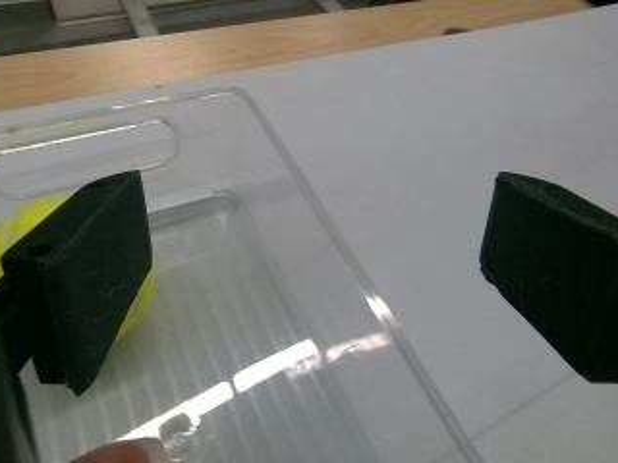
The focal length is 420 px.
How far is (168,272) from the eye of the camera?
22.3cm

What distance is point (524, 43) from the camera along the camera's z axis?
0.446m

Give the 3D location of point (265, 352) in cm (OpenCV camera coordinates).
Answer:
(-2.2, 6.0, 20.8)

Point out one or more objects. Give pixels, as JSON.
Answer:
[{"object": "clear plastic tray", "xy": [344, 290]}]

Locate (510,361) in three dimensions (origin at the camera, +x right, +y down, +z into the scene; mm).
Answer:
(107, 70, 227)

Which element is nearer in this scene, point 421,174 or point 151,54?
point 421,174

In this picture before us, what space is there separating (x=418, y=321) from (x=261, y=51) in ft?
0.973

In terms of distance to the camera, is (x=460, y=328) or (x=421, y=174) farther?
(x=421, y=174)

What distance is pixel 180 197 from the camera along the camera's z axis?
0.252 metres

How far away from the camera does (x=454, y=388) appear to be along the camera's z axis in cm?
21.3

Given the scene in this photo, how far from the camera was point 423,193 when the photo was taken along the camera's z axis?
0.951 ft

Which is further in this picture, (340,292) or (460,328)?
(460,328)

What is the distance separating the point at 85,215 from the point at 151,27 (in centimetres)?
167.5

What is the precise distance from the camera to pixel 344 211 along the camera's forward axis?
0.883 feet

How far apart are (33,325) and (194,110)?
160mm

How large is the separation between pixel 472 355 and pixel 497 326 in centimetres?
2.6

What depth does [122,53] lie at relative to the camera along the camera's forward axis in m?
0.361

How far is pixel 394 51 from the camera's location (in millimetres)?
393
